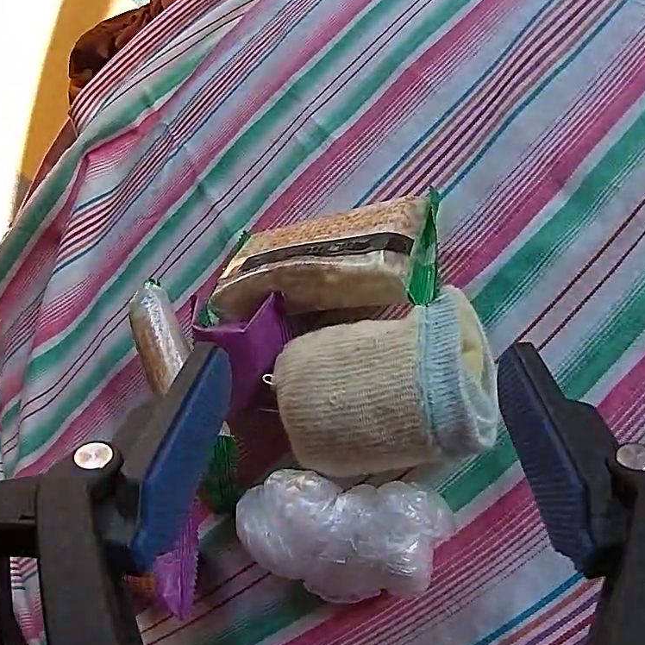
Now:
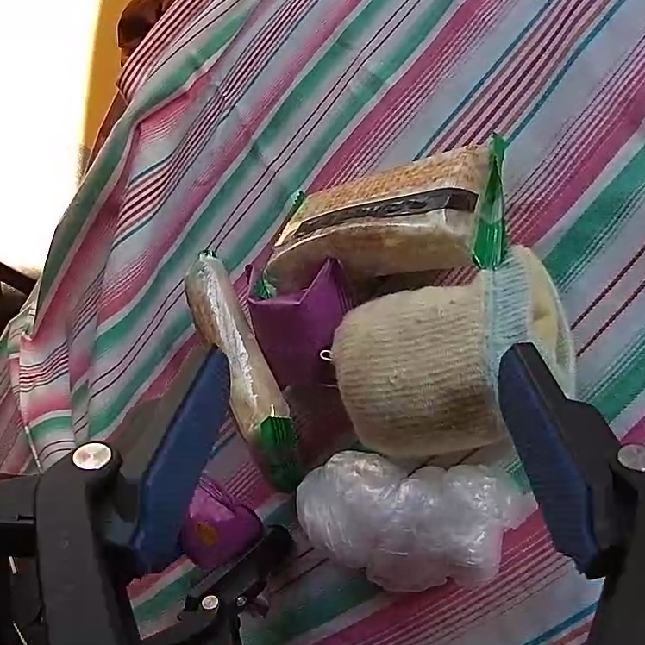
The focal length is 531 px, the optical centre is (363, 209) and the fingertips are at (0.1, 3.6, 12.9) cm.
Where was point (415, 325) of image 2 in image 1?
[354, 352]
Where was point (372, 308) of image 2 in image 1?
[313, 337]
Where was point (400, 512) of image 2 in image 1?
[337, 522]
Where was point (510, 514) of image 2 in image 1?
[441, 526]
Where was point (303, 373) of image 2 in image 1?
[242, 398]
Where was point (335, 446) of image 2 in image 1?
[272, 466]
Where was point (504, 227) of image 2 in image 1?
[436, 269]
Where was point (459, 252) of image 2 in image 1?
[394, 289]
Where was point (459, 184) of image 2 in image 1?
[397, 230]
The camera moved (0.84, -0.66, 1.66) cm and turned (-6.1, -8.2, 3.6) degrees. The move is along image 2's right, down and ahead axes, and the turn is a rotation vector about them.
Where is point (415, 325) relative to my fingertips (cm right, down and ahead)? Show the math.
Same point in image 1: (354, 352)
Lens distortion: small
With the camera's turn undone = (354, 352) rotated by (6.1, 8.2, -3.6) degrees = (437, 292)
Disparity in y = 292 − 325 = -33 px
Pixels from centre = 292 − 209 = 83 px
Depth = (focal length × move down − pixels from centre × move ahead) / disparity = (531 × (-0.66) − 83 × 1.66) / (-33) = (-350.46 − 137.78) / (-33) = -488.24 / (-33) = 14.8 cm
Right of the camera = (x − centre x) × depth / focal length = (415 − 363) × 14.8 / 531 = 1.4 cm
Down from the camera = (y − centre y) × depth / focal length = (325 − 209) × 14.8 / 531 = 3.2 cm
From the fingertips = (right, down, depth) − fingertips = (1.4, 3.2, 14.8) − (0.1, 3.6, 12.9) = (1.3, -0.4, 1.9) cm
Between the fingers? no
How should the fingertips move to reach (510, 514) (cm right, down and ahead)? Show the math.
Same point in image 1: (441, 526)
Lens distortion: significant, but it mostly cancels in the depth
With the camera's turn undone = (441, 526) rotated by (6.1, 8.2, -3.6) degrees = (532, 455)
Disparity in y = 455 − 514 = -59 px
Pixels from centre = 455 − 209 = 246 px
Depth = (focal length × move down − pixels from centre × move ahead) / disparity = (531 × (-0.66) − 246 × 1.66) / (-59) = (-350.46 − 408.36) / (-59) = -758.82 / (-59) = 12.9 cm
Right of the camera ≈ 4.2 cm
Down from the camera ≈ 8.7 cm
From the fingertips = (right, down, depth) − fingertips = (4.2, 8.7, 12.9) − (0.1, 3.6, 12.9) = (4.1, 5.1, 0.0) cm
Between the fingers? no
